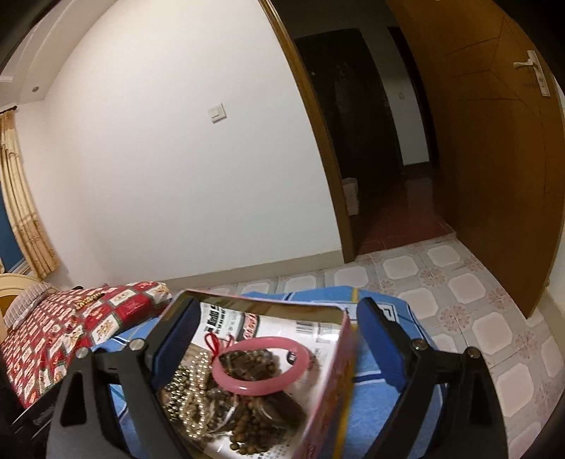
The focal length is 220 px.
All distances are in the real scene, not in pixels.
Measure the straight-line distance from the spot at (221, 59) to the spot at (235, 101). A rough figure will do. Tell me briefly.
roughly 11 in
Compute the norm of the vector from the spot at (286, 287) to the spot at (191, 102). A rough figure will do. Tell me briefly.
About 47 in, straight-line.
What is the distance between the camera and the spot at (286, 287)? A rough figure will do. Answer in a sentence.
The depth is 50 in.
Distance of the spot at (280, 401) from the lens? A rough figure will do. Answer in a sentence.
It's roughly 5 in from the lens.
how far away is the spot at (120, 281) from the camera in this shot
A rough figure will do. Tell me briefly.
Depth: 68 in.
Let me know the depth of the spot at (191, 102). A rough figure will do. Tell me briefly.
37 in.
